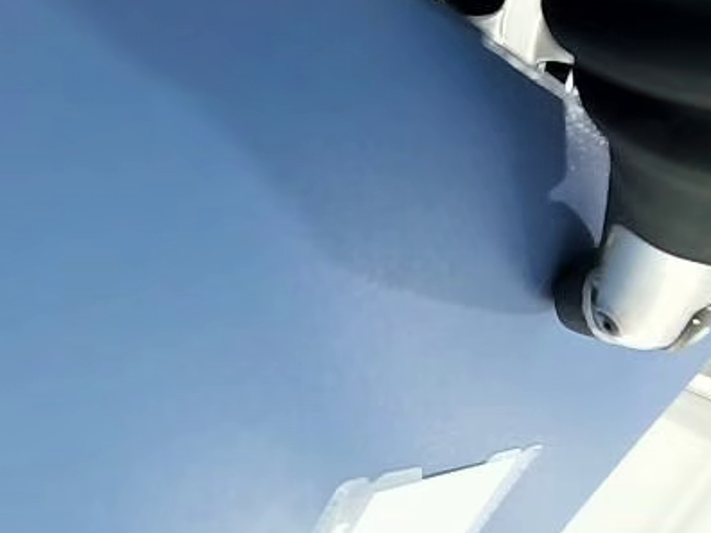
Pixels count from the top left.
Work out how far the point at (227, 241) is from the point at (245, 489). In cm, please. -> 5.3
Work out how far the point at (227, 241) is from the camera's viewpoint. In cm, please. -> 7.8
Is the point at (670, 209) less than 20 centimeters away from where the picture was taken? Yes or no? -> Yes
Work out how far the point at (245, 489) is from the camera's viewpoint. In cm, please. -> 10.7
